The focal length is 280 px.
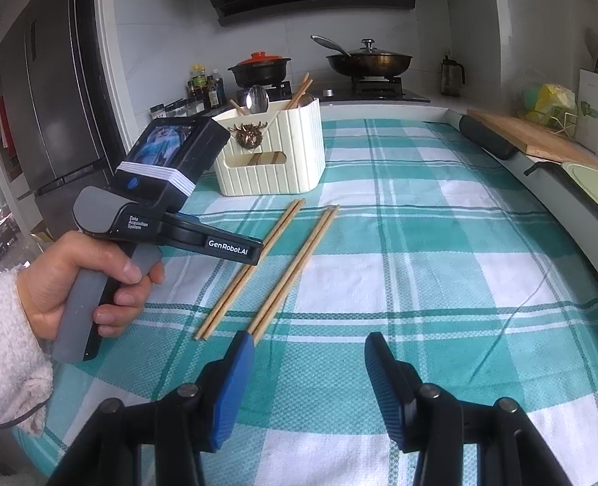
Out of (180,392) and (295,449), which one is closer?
(180,392)

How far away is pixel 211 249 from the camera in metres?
0.195

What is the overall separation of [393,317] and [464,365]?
7.1 cm

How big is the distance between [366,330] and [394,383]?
0.124 m

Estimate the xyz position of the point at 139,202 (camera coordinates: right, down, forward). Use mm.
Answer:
(-103, -28, 157)

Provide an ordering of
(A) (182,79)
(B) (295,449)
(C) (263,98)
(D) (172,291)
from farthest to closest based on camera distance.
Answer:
(A) (182,79), (C) (263,98), (D) (172,291), (B) (295,449)

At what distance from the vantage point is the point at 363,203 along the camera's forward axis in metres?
0.354

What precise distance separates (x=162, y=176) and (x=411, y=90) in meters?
1.325

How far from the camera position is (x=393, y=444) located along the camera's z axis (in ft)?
0.407

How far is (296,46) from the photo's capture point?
3.543 ft

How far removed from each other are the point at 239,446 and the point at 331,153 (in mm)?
512

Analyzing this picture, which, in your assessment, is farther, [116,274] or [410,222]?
[410,222]

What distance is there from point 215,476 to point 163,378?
9.1 cm

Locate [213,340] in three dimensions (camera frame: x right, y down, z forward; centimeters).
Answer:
(-7.1, 7.9, 21.0)

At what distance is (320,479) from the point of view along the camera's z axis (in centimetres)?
11.3

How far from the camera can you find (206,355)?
7.78 inches

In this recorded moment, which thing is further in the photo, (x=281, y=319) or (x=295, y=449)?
(x=281, y=319)

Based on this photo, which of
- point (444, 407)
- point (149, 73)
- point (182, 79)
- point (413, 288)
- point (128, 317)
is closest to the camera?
point (444, 407)

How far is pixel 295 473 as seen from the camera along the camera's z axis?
11.8cm

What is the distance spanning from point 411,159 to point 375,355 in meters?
0.458

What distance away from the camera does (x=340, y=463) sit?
0.395ft

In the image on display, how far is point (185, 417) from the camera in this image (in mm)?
62

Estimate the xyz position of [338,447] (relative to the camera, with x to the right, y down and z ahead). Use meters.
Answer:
(0.023, 0.120, 0.130)
